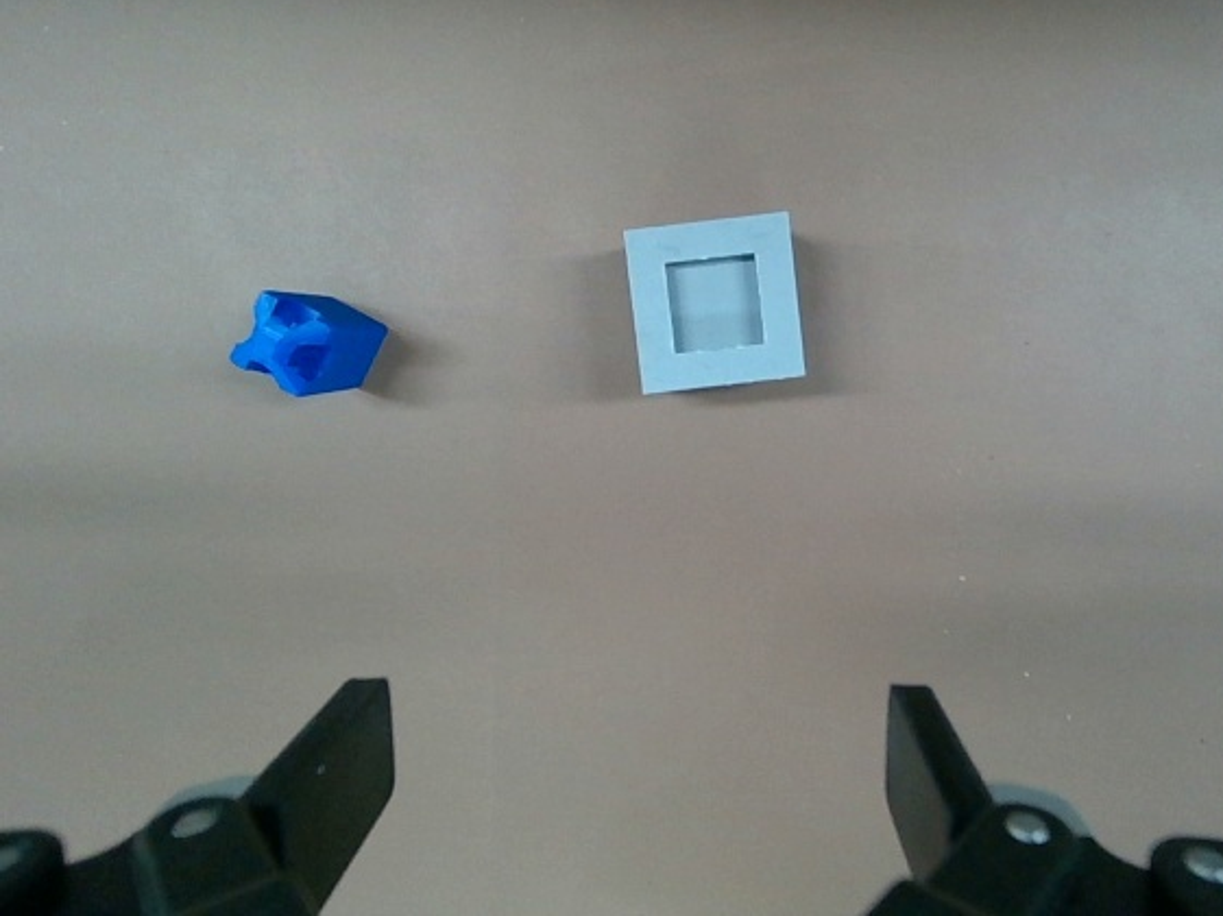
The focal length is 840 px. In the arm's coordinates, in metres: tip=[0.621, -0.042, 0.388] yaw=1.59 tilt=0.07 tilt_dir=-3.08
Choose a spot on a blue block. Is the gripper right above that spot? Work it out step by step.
Blue block: at (312, 339)
Spot straight below the gripper: (698, 439)
Gap right in the image: about -0.207 m
Gap up in the image: about 0.070 m
Image right, in the arm's axes = (cos(yaw), sin(yaw)) = (cos(1.59), sin(1.59)) = (-0.019, 1.000)
Image up, in the arm's axes = (-sin(yaw), cos(yaw)) = (-1.000, -0.019)
Move = gap right * image right + gap up * image up = -0.207 * (-0.019, 1.000) + 0.070 * (-1.000, -0.019) = (-0.066, -0.208) m
Target = tip + move = (0.621, -0.042) + (-0.066, -0.208) = (0.555, -0.250) m
Length of the move = sqrt((-0.066)^2 + (-0.208)^2) = 0.218 m
Lined up (within 0.02 m)? 0.218 >= 0.02, so no
